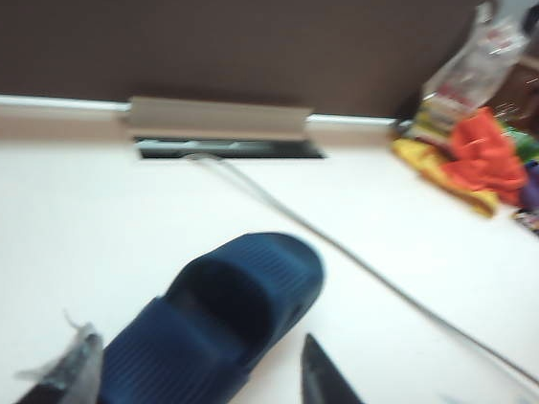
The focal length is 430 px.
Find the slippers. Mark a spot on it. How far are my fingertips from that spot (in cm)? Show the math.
Where the fingertips would meet: pixel (198, 349), depth ≈ 9.5 cm
Slippers: pixel (224, 319), depth ≈ 38.7 cm
Ahead = object depth - fingertip depth = 38.7 - 9.5 = 29.2 cm
Right of the fingertips ≈ -0.5 cm
Down from the fingertips ≈ 9.0 cm
Total distance = √(ahead² + right² + down²) = √(29.2² + (-0.5)² + 9.0²) = 30.6 cm
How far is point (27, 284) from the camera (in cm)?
44.4
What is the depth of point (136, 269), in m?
0.500
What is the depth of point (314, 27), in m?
0.774
